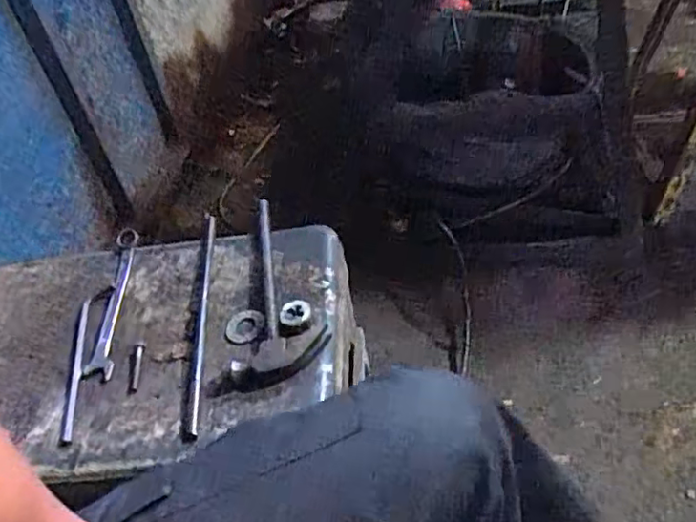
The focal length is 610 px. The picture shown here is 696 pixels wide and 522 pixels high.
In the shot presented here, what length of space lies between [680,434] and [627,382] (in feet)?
0.337

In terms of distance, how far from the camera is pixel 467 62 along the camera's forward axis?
1717 millimetres

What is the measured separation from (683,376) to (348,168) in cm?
89.5

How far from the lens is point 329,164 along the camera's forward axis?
160.5 cm

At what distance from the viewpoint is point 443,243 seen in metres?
1.280

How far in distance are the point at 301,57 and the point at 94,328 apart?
1641 millimetres

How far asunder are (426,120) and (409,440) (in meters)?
0.905

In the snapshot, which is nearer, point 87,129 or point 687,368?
point 687,368

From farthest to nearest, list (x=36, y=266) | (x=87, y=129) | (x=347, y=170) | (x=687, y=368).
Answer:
(x=347, y=170)
(x=87, y=129)
(x=687, y=368)
(x=36, y=266)

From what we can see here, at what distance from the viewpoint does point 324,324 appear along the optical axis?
25.15 inches

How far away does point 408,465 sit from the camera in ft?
1.355

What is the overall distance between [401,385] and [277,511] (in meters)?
0.118

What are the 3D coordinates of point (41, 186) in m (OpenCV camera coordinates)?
(-0.547, -0.134, 1.103)

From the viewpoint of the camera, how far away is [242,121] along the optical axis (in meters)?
1.743

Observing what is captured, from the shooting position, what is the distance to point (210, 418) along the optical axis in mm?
598

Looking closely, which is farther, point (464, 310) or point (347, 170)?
point (347, 170)

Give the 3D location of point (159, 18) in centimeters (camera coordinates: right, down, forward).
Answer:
(-48.1, -62.3, 156.1)

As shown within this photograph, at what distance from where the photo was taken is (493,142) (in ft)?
3.961

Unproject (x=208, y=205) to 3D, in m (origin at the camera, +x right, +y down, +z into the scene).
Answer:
(-0.353, -0.142, 1.556)

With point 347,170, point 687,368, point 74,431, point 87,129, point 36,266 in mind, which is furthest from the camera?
point 347,170

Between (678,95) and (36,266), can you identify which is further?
(678,95)

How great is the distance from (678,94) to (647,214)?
0.621 meters

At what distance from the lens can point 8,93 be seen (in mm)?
1034
